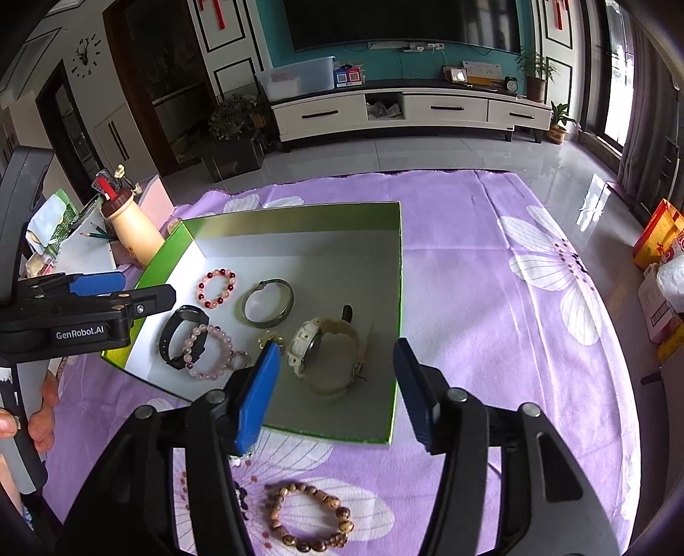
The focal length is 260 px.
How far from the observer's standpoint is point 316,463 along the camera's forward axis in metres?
0.169

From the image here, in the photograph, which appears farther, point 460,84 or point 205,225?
point 460,84

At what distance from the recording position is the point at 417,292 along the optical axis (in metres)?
0.259

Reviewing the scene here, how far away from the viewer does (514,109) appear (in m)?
1.240

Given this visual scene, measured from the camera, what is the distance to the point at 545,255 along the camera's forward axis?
0.837ft

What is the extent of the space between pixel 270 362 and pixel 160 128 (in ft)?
9.602

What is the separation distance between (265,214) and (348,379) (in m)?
0.188

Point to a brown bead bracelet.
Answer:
(309, 522)

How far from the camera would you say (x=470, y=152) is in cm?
137.4

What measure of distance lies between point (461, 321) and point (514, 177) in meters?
0.338

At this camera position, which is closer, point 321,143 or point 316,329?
point 316,329

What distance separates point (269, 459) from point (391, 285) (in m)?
0.204

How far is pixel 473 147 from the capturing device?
1414 millimetres

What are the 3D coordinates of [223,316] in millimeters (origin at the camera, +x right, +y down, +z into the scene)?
(-130, 43, 278)

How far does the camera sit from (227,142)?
1.519 meters

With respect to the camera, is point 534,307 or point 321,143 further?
point 321,143

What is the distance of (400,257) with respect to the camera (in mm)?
191

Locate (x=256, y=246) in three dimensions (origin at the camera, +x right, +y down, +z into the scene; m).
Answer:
(-0.102, -0.039, 0.317)
